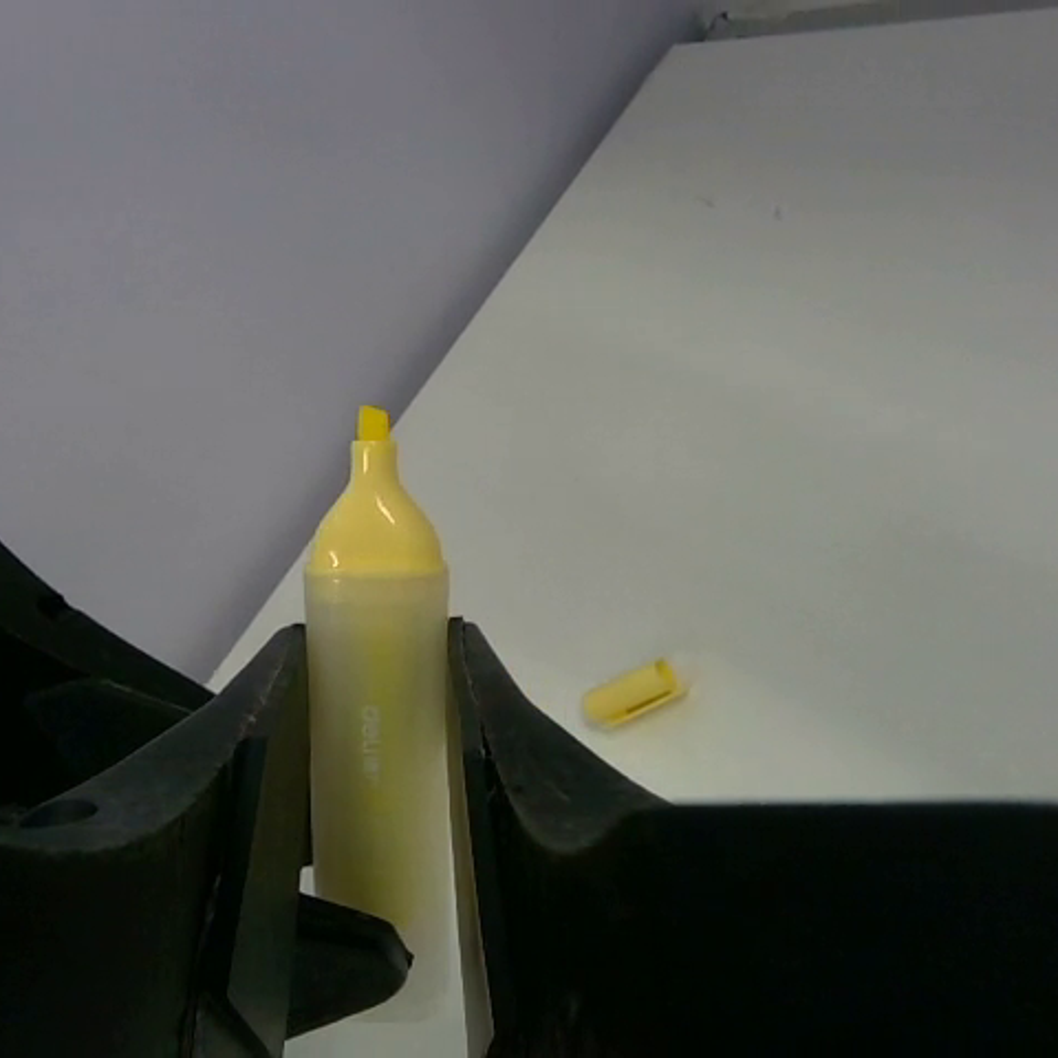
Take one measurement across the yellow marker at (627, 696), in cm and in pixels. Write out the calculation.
True span ≈ 4.1 cm
Edge pixels: (587, 715), (675, 674)
Span in the image = √((675 - 587)² + (715 - 674)²) = 97 px
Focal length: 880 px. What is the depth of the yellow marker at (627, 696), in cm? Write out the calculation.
Distance = focal length · true span / span in the image = 880 · 4.1 / 97 = 37.2 cm
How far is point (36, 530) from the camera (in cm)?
52.8
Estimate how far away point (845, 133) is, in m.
0.464
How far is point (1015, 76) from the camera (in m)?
0.412
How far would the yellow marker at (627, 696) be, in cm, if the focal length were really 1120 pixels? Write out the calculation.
Distance = focal length · true span / span in the image = 1120 · 4.1 / 97 = 47.3 cm
